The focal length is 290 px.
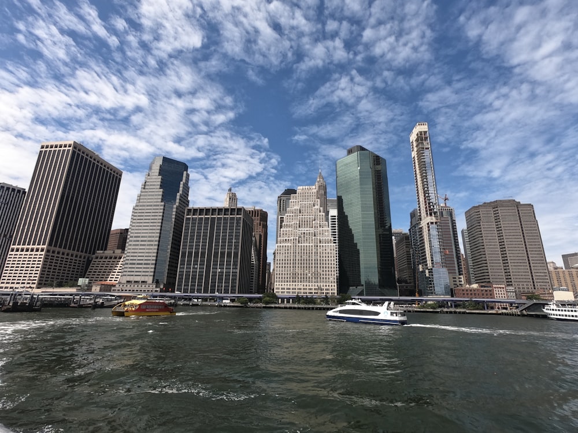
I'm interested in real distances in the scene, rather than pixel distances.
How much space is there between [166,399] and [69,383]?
9877 millimetres

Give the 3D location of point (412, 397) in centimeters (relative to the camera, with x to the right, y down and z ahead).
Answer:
(981, 1434, 2269)

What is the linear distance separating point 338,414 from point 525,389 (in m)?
18.9

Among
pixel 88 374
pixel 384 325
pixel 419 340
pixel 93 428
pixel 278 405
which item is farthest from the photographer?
pixel 384 325

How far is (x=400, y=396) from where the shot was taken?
2272cm

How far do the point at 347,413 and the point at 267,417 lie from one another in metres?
5.40

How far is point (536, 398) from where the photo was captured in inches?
923

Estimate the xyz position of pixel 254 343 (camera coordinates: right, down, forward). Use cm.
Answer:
(-537, 1989, 4475)

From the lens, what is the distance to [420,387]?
25.4 metres

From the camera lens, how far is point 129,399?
2041cm

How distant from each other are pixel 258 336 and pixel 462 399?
1434 inches

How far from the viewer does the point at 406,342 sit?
50.3m

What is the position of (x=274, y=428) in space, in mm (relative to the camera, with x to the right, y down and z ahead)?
(-822, 12327, 16641)

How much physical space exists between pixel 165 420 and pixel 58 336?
142 ft

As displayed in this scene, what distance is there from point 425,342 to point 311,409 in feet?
127

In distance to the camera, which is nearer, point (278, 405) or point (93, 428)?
point (93, 428)

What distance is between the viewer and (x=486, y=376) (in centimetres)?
2928

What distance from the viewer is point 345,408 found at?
20.0 metres

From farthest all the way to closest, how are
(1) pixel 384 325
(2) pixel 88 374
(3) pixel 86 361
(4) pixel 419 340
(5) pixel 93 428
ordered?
(1) pixel 384 325 → (4) pixel 419 340 → (3) pixel 86 361 → (2) pixel 88 374 → (5) pixel 93 428

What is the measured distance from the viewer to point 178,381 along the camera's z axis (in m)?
24.8

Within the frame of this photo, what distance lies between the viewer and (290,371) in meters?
29.0

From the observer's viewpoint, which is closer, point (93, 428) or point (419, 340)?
point (93, 428)

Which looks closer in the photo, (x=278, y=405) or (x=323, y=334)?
(x=278, y=405)
